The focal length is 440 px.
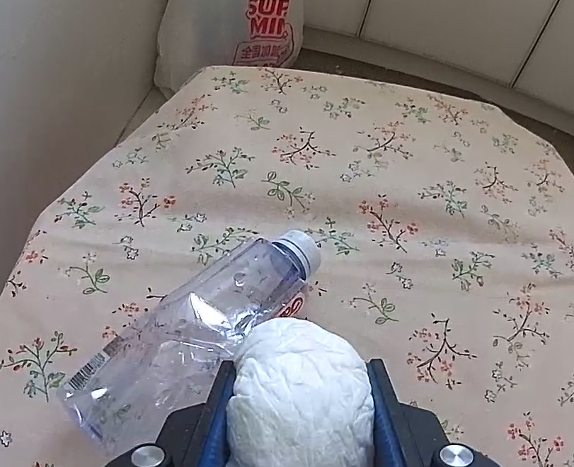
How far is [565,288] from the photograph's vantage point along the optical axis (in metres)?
0.343

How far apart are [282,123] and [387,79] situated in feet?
2.175

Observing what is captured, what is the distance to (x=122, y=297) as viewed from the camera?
276 millimetres

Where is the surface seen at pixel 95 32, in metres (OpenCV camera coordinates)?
(-0.273, -0.291, 0.535)

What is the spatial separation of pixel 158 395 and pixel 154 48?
28.83 inches

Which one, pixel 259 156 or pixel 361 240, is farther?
pixel 259 156

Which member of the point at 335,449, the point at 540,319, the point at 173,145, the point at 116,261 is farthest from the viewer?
the point at 173,145

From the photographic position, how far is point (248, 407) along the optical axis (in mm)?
91

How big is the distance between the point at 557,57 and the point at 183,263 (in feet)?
3.332

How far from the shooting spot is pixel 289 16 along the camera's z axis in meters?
0.766

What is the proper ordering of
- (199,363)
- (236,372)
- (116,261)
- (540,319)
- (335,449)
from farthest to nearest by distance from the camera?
1. (540,319)
2. (116,261)
3. (199,363)
4. (236,372)
5. (335,449)

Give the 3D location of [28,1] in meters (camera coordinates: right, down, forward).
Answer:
(-0.279, -0.255, 0.362)

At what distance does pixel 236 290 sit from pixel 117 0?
556 mm

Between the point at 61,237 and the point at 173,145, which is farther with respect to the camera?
the point at 173,145

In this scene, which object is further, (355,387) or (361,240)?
(361,240)

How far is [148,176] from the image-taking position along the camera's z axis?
0.360 metres

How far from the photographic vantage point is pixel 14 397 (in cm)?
22.0

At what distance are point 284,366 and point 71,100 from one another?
1.858ft

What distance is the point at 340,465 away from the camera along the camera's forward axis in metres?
0.084

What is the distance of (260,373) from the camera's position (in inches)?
3.81

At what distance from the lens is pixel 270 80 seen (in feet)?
1.499

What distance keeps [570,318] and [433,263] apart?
0.144 meters

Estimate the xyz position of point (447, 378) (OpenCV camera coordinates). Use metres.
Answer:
(0.111, 0.099, 0.275)
